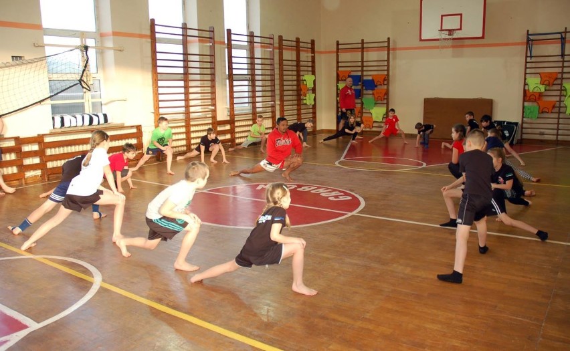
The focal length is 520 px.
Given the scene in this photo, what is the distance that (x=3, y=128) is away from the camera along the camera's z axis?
33.3 ft

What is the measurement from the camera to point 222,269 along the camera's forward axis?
481 cm

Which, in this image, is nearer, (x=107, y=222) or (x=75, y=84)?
(x=107, y=222)

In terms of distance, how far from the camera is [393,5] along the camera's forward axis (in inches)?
693

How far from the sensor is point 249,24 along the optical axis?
54.6 ft

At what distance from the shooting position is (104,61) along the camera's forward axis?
12.5 meters

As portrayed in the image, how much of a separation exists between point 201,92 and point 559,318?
11600 mm

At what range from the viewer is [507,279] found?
510 centimetres

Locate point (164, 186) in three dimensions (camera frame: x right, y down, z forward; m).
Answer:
(-2.31, 0.21, 10.04)

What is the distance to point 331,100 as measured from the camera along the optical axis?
19562 millimetres

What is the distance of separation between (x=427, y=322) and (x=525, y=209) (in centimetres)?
443

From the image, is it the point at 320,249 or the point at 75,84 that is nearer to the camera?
the point at 320,249

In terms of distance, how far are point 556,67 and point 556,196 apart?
26.8 ft

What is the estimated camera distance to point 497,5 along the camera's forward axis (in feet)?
52.1

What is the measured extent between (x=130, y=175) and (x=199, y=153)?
4554 mm

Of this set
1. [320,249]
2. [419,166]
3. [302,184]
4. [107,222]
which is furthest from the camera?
[419,166]

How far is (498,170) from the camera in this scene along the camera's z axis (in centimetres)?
696

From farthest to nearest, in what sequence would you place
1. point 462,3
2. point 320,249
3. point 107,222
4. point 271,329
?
point 462,3
point 107,222
point 320,249
point 271,329

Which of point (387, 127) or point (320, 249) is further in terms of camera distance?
point (387, 127)

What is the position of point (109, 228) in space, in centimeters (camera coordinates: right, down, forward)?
(-240, 73, 715)

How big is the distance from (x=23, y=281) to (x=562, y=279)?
5340mm

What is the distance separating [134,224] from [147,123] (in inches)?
252

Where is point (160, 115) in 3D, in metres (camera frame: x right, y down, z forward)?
(-3.24, -1.54, 13.55)
